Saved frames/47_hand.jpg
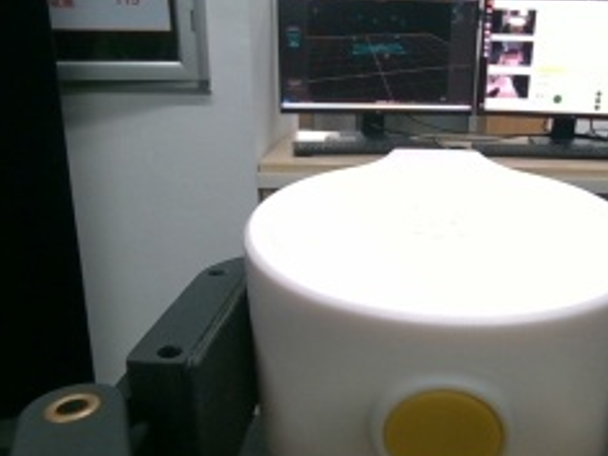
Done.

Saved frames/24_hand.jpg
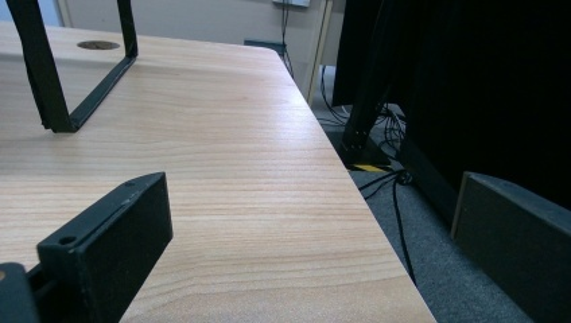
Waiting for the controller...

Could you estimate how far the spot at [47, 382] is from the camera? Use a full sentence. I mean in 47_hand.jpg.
The z-distance from the camera to the spot at [47, 382] is 1.44 m.
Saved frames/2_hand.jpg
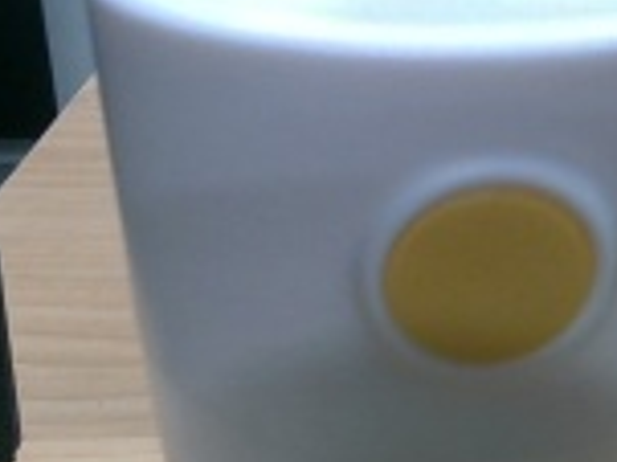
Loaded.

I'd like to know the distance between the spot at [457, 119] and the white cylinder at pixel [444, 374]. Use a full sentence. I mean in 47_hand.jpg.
From the spot at [457, 119] to the white cylinder at pixel [444, 374] it is 1.74 m.
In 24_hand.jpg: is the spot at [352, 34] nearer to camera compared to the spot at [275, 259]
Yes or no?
no
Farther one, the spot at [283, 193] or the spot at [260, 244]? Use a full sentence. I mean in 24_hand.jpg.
Comparing the spot at [283, 193] with the spot at [260, 244], the object at greater depth is the spot at [283, 193].
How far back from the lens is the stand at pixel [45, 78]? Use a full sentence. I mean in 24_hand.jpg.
The stand at pixel [45, 78] sits 0.17 m from the camera.
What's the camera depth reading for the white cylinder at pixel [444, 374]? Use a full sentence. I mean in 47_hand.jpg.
In camera coordinates, the white cylinder at pixel [444, 374] has a depth of 0.06 m.
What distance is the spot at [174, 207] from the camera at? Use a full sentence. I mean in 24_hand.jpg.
The spot at [174, 207] appears at a camera distance of 0.15 m.
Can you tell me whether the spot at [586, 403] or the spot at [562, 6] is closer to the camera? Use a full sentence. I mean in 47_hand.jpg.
Looking at the spot at [586, 403] and the spot at [562, 6], what sits nearer the lens is the spot at [586, 403].
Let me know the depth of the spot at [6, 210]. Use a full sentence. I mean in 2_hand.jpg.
In camera coordinates, the spot at [6, 210] has a depth of 0.30 m.
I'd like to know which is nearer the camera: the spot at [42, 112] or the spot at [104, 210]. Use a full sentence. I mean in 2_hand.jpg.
Of the spot at [42, 112] and the spot at [104, 210], the lower depth value goes to the spot at [104, 210].
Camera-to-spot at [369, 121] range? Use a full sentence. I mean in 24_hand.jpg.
The range from the camera to the spot at [369, 121] is 1.46 m.
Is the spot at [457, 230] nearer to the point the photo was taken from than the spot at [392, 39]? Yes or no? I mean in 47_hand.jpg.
yes
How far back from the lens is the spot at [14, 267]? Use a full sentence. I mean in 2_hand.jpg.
In camera coordinates, the spot at [14, 267] has a depth of 0.27 m.
